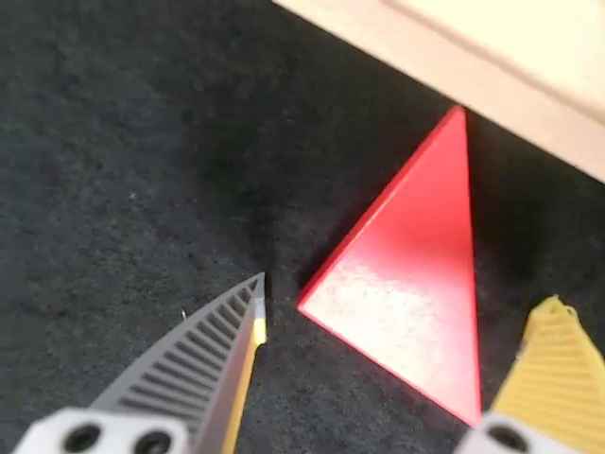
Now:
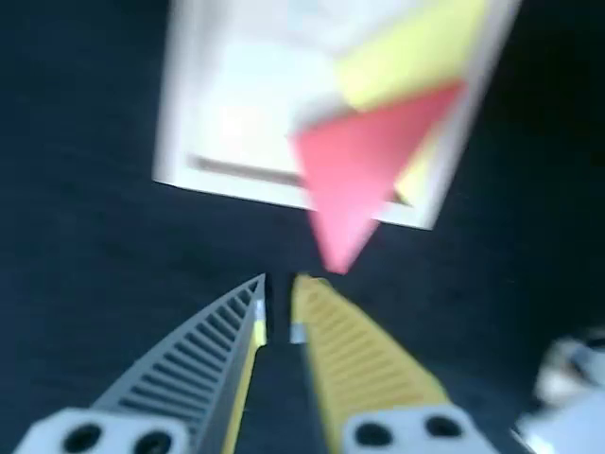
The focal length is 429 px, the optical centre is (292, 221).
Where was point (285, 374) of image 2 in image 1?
[269, 391]
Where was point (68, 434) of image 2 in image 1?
on the gripper
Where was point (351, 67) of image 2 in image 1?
out of view
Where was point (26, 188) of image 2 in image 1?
out of view
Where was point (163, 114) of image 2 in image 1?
out of view
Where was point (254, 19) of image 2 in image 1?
out of view
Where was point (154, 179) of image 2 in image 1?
out of view
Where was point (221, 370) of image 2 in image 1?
on the gripper
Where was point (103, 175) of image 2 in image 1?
out of view
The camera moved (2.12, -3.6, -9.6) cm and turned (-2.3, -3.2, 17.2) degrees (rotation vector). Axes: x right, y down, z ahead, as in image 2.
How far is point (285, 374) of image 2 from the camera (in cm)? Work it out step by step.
Same point in image 1: (269, 391)
Lens distortion: small
Without the rotation = (269, 391) rotated by (2.3, 3.2, -17.2) degrees = (341, 368)
Disparity in x = 341 - 285 = 56 px
Pixels from centre = 341 - 292 = 49 px
Depth = (focal length × move right - pixels from centre × move ahead) / disparity = (429 × 2.12 - 49 × (-9.6)) / 56 = (909.48 - (-470.4)) / 56 = 1379.88 / 56 = 24.6 cm
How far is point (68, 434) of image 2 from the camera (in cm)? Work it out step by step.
Same point in image 1: it moves with the camera, so can't triangulate
Estimated depth ≈ 6.9 cm
